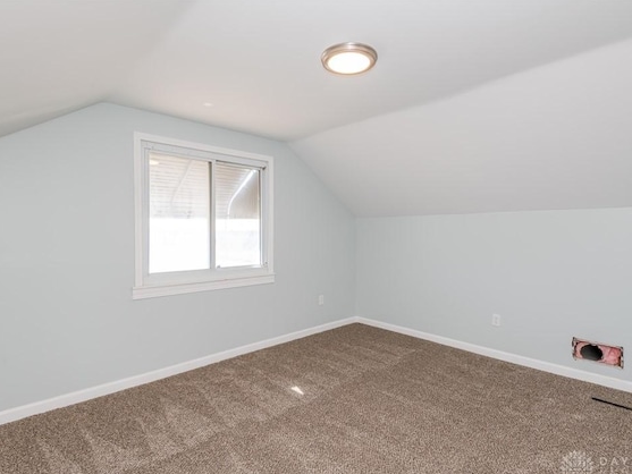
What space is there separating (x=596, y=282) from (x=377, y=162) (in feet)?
7.05

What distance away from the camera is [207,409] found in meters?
2.52

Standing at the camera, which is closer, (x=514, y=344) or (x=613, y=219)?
(x=613, y=219)

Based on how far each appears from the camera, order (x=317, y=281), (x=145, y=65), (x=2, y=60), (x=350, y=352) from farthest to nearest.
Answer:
(x=317, y=281) > (x=350, y=352) > (x=145, y=65) > (x=2, y=60)

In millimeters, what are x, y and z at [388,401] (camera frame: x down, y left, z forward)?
(1204, -532, 2618)

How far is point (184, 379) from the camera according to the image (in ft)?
10.00

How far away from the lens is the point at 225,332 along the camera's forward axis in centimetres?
352

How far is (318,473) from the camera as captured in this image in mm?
1856

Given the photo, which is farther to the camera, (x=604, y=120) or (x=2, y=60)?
(x=604, y=120)

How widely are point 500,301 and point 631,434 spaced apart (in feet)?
4.78

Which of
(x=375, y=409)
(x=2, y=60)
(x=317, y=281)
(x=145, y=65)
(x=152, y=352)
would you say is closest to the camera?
(x=2, y=60)

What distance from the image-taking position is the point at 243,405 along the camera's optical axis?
2584mm

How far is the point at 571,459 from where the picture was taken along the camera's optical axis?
6.34 ft

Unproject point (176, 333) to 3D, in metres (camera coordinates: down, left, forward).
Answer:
(0.85, 1.22, 3.19)

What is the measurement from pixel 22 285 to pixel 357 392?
8.08 feet

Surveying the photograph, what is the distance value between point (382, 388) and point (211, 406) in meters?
1.30

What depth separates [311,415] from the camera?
2.44m

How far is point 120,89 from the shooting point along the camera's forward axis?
2503 mm

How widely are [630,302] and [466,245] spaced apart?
4.53 ft

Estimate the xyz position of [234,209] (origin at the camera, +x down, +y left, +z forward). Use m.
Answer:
(-0.28, 0.83, 3.70)

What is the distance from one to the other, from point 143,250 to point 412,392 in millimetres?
2432

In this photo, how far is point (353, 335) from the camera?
13.9ft

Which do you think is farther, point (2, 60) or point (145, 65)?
point (145, 65)
